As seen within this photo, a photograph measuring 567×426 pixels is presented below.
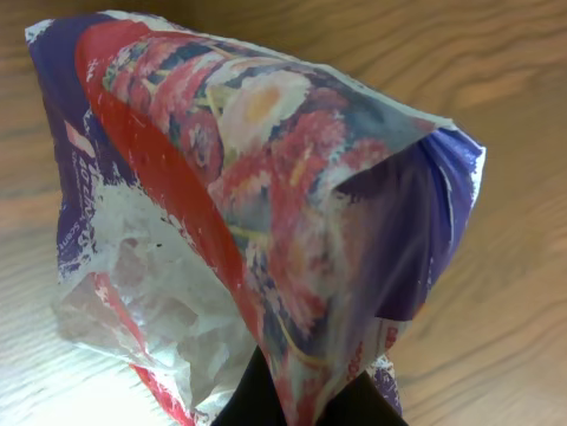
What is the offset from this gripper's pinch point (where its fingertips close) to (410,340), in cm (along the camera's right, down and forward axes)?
(10.4, 7.2, 22.2)

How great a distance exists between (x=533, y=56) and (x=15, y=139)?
423 mm

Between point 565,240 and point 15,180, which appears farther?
point 565,240

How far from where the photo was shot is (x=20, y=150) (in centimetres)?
19.3

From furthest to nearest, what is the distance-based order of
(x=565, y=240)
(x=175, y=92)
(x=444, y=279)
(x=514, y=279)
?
1. (x=565, y=240)
2. (x=514, y=279)
3. (x=444, y=279)
4. (x=175, y=92)

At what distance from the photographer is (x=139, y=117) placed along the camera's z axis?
9.8cm

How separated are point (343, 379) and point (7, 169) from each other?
0.199 metres

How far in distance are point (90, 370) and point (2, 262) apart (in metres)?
0.074

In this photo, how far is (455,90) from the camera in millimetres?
317

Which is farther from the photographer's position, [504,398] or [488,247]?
[504,398]

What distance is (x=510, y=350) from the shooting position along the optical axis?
377 millimetres

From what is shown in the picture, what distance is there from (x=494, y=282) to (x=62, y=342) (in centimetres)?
35.3

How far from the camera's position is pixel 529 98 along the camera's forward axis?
1.180 feet

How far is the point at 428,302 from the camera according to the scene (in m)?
0.322

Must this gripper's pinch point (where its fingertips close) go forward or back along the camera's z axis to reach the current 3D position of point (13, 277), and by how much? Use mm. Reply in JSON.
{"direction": "forward", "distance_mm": 101}

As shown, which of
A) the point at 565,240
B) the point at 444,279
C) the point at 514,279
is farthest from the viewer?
the point at 565,240

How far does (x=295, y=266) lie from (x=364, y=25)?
26.0 cm

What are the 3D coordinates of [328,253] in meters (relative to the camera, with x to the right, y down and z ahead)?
(0.007, 0.007, 0.061)

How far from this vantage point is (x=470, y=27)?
1.045 feet

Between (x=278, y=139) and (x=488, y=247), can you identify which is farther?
(x=488, y=247)

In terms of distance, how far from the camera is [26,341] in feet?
0.659

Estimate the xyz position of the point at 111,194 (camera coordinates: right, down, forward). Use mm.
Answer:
(-55, -6, 124)

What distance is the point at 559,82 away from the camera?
37.7cm

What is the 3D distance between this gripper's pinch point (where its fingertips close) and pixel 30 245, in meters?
0.168

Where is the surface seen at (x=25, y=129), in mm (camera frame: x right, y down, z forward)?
(-128, -41, 193)

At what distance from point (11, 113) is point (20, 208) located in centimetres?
4.7

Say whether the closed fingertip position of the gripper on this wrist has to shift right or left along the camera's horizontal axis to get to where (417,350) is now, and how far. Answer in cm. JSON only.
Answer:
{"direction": "right", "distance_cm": 11.1}
